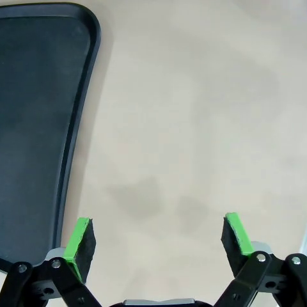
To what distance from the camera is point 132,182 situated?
246 mm

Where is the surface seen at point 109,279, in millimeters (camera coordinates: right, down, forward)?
(-53, 150, 244)

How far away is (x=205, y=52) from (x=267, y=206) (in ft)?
0.65

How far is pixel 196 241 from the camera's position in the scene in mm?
248

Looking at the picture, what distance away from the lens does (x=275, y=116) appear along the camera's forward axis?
25.4 centimetres

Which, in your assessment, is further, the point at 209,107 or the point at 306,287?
the point at 209,107

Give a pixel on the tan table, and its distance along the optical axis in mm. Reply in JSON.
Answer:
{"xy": [197, 128], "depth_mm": 250}

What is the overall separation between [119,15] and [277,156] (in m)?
0.26

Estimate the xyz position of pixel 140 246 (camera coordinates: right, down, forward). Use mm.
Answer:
(-16, 104, 246)

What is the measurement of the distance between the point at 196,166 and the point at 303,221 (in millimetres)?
171

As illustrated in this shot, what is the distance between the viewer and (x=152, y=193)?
0.25 meters

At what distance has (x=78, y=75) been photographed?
9.55 inches

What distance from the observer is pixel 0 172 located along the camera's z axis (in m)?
0.24

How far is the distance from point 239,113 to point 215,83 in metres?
0.04

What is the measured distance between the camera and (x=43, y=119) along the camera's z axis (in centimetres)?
24.0

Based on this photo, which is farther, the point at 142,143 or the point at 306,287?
the point at 142,143

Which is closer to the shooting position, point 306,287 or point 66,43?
point 306,287

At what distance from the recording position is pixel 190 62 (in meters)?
0.25
